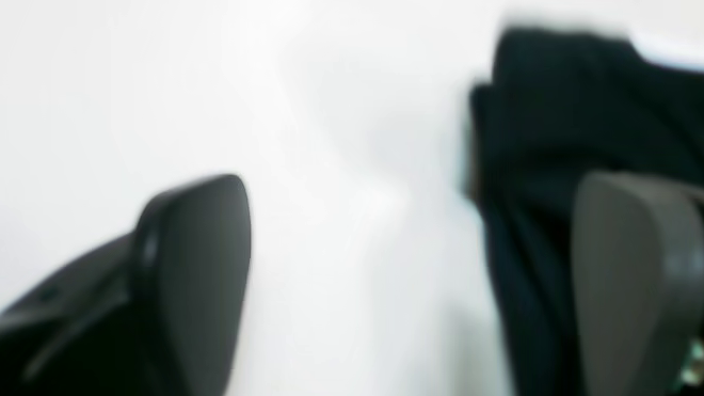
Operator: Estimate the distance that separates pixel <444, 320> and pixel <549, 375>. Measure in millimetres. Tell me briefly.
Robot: 43 mm or so.
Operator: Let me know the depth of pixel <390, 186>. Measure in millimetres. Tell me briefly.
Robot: 178 mm.
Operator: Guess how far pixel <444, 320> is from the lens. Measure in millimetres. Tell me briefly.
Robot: Looks like 181 mm.
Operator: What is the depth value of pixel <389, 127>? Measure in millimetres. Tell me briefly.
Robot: 181 mm or so.
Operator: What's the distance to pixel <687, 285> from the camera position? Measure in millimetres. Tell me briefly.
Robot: The depth is 70 mm.
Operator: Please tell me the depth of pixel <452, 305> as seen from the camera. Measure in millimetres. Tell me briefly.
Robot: Pixel <452, 305> sits about 183 mm away.
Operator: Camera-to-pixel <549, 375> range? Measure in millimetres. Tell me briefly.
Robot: 187 mm.
